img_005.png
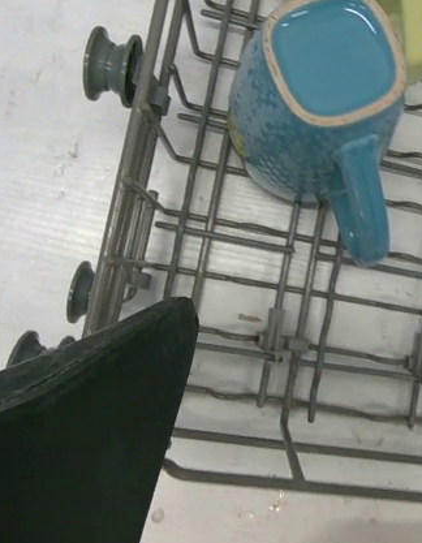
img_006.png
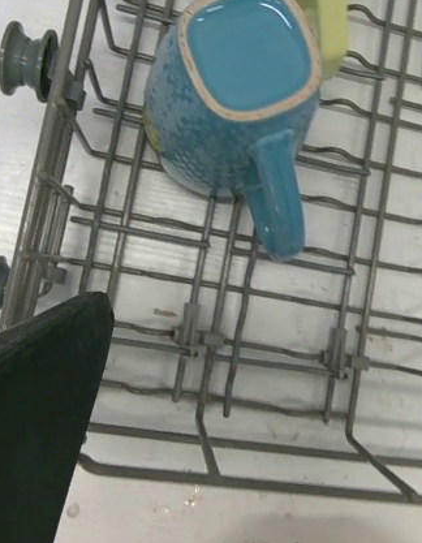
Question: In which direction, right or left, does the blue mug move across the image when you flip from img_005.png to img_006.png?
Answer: left

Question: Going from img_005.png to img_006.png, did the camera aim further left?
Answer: no

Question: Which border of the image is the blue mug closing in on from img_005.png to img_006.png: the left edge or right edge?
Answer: left edge

